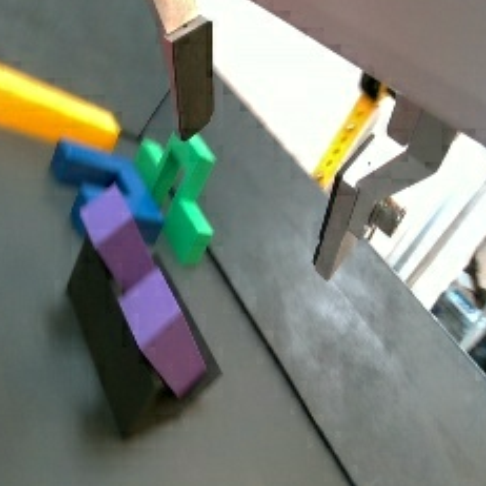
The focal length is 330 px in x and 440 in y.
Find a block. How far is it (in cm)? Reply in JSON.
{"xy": [156, 322], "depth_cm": 20.2}
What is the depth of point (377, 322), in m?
0.439
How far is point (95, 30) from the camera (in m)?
0.518
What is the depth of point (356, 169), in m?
0.112
